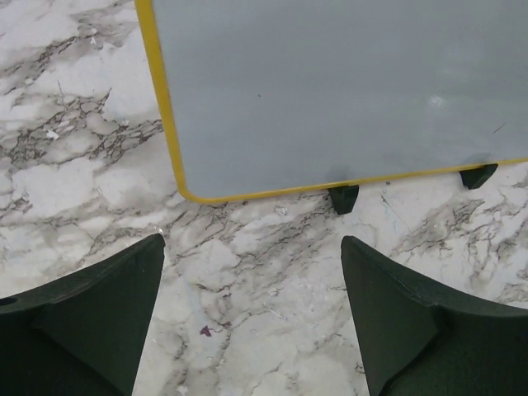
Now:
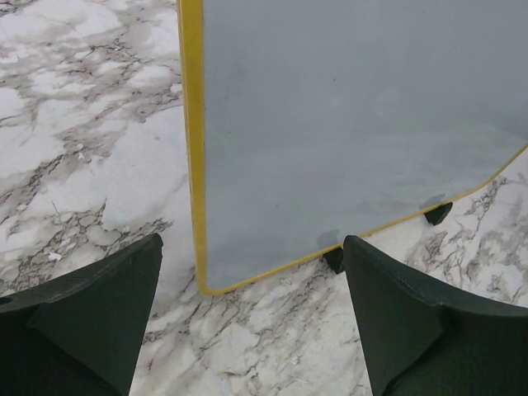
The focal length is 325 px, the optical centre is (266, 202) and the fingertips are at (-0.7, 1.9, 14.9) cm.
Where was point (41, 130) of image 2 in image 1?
[58, 8]
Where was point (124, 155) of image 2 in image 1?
[137, 48]
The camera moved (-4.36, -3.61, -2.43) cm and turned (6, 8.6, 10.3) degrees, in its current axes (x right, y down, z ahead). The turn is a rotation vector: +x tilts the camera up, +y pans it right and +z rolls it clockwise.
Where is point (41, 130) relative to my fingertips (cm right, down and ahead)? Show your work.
In image 1: (58, 8)
Lens distortion: small
Corrected for the turn = (58, 8) rotated by (-6, -8.6, -10.3) degrees = (-37, 78)
Parallax in x = -37 − 41 = -78 px
Pixels from centre = -37 − 266 = -303 px
Depth = (focal length × move right − pixels from centre × move ahead) / parallax = (325 × (-4.36) − (-303) × (-2.43)) / (-78) = (-1417 − 736.29) / (-78) = -2153.29 / (-78) = 27.6 cm
Right of the camera ≈ -19.4 cm
Down from the camera ≈ -6.2 cm
From the fingertips = (right, down, depth) − fingertips = (-19.4, -6.2, 27.6) − (-0.7, 1.9, 14.9) = (-18.7, -8.1, 12.7) cm
Between the fingers? no
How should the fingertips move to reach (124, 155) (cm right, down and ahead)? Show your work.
In image 1: (137, 48)
Lens distortion: small
Corrected for the turn = (137, 48) rotated by (-6, -8.6, -10.3) degrees = (59, 108)
Parallax in x = 59 − 124 = -65 px
Pixels from centre = 59 − 266 = -207 px
Depth = (focal length × move right − pixels from centre × move ahead) / parallax = (325 × (-4.36) − (-207) × (-2.43)) / (-65) = (-1417 − 503.01) / (-65) = -1920.01 / (-65) = 29.5 cm
Right of the camera = (x − centre x) × depth / focal length = (124 − 266) × 29.5 / 325 = -12.9 cm
Down from the camera = (y − centre y) × depth / focal length = (155 − 202) × 29.5 / 325 = -4.3 cm
From the fingertips = (right, down, depth) − fingertips = (-12.9, -4.3, 29.5) − (-0.7, 1.9, 14.9) = (-12.2, -6.2, 14.6) cm
Between the fingers? no
